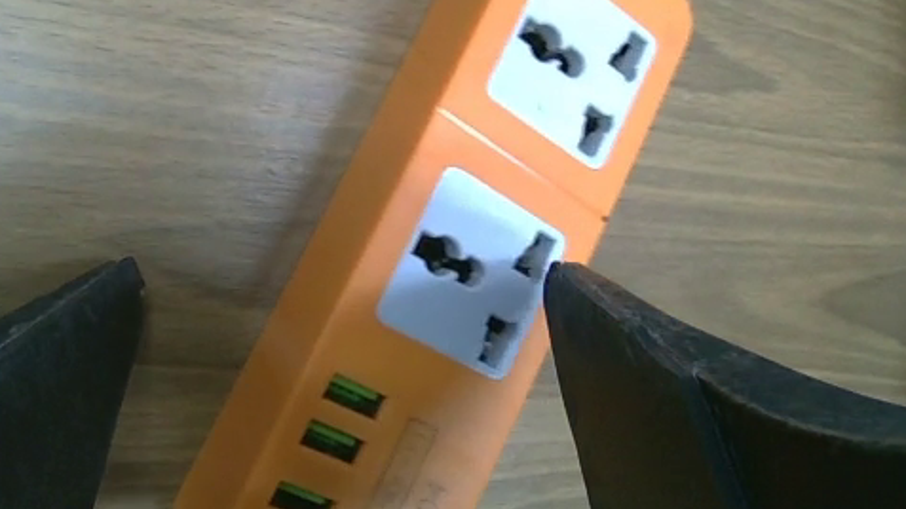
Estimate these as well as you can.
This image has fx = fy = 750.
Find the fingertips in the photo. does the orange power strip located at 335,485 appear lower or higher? lower
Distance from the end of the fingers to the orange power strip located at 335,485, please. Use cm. 4
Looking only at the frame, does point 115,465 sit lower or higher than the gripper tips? lower
